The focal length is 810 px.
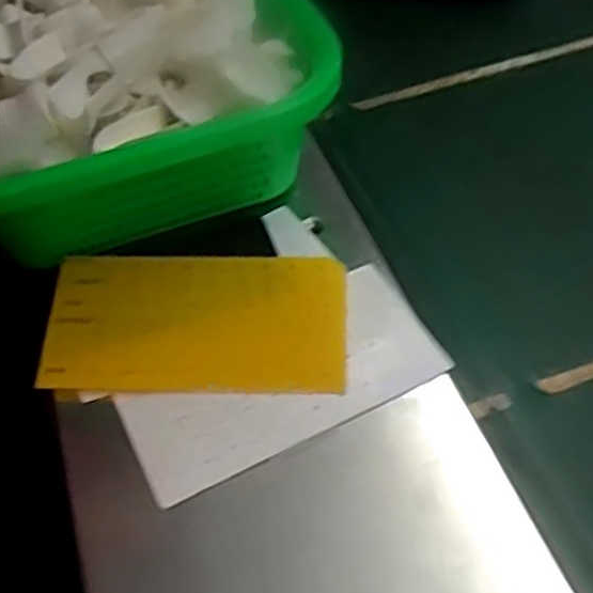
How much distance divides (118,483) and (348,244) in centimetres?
24.0

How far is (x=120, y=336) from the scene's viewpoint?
514 mm

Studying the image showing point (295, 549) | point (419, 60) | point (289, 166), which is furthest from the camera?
point (419, 60)

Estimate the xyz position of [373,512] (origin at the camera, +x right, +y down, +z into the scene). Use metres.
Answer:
(0.041, 0.117, 0.450)

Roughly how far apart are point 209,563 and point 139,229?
233mm

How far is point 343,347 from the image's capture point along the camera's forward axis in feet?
1.681

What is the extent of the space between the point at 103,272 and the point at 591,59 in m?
0.464

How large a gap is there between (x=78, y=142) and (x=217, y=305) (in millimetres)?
139

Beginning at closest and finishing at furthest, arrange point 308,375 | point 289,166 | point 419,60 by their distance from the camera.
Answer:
point 308,375
point 289,166
point 419,60

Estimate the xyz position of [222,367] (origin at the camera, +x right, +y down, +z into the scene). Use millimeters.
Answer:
(-46, 44, 506)

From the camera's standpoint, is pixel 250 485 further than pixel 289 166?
No

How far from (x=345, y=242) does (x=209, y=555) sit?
0.248m

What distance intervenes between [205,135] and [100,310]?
136 mm

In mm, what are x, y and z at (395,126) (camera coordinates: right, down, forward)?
(84, -145, 686)

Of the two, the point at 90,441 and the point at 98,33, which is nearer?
the point at 90,441

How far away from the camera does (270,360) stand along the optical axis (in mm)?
506

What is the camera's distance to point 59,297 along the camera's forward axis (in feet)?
1.729

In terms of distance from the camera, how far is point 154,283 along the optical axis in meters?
0.534

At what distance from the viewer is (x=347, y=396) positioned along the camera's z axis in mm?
495

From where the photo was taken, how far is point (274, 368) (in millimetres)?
504

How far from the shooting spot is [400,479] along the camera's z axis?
1.508 feet

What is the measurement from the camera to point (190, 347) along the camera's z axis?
512 millimetres

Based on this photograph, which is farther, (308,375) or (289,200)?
(289,200)
